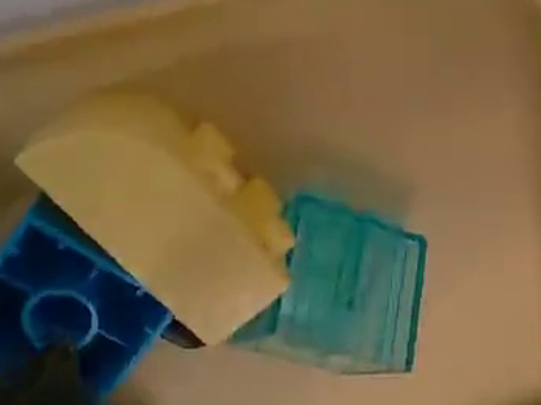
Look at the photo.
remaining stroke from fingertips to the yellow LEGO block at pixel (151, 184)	2 centimetres
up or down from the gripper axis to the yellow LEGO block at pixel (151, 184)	up
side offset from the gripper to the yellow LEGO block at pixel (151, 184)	3 centimetres to the left
